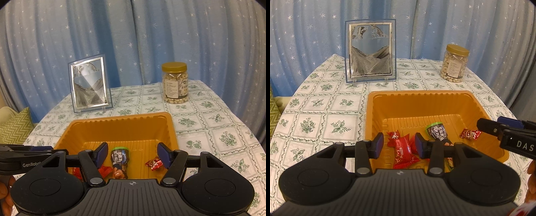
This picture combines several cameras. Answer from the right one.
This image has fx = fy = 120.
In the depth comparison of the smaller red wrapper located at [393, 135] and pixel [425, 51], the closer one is the smaller red wrapper located at [393, 135].
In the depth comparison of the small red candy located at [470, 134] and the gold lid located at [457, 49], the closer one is the small red candy.
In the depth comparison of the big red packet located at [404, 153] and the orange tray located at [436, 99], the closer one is the big red packet.
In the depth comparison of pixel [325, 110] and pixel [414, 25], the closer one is pixel [325, 110].
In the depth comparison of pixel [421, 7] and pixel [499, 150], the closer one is pixel [499, 150].
